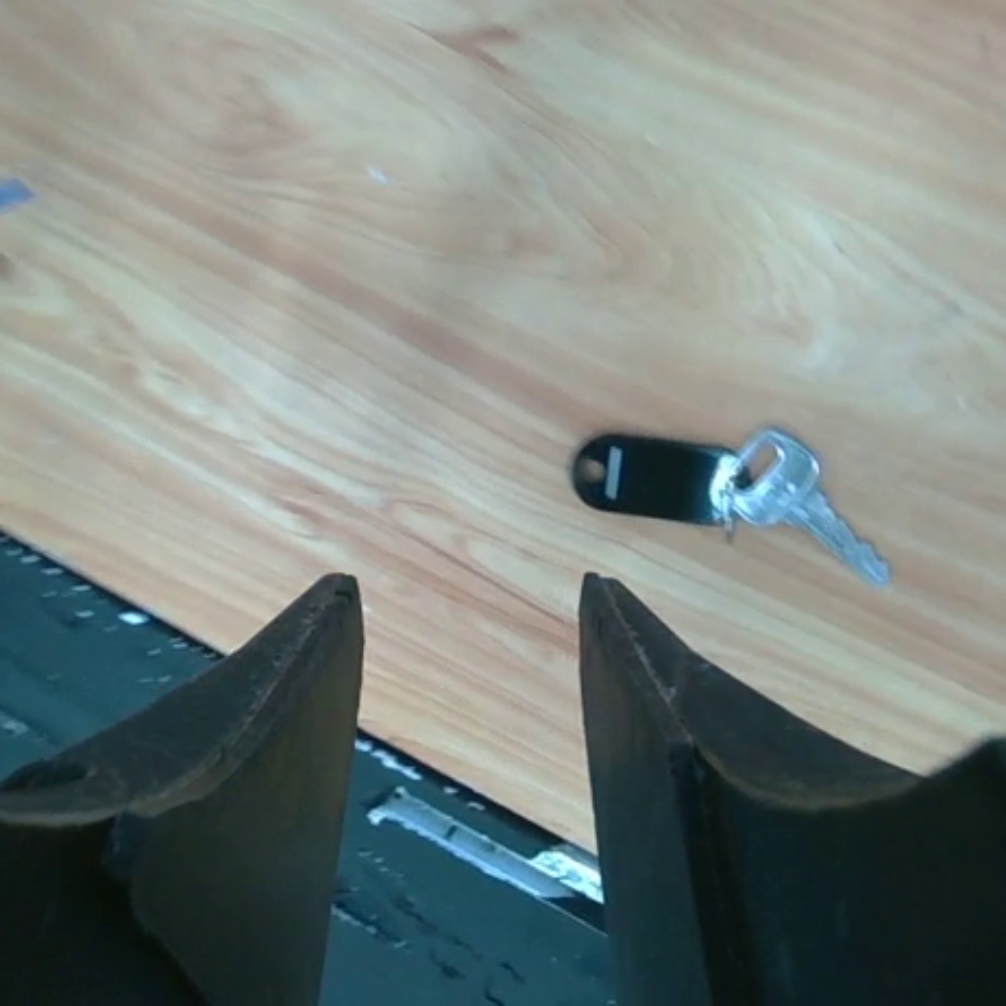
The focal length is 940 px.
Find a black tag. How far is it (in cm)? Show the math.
Position in the image: (643, 473)
Endpoints: (571, 466), (711, 486)
Size in pixels = √((711 − 571)² + (486 − 466)²) = 141 px
Actual size ≈ 3.9 cm
Distance from the camera = focal length × actual size / size in pixels = 940 × 3.9 / 141 = 26.0 cm
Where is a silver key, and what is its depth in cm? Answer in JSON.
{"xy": [782, 499], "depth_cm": 25.2}
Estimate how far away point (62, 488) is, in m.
0.309
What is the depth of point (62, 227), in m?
0.285
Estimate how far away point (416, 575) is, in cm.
28.6
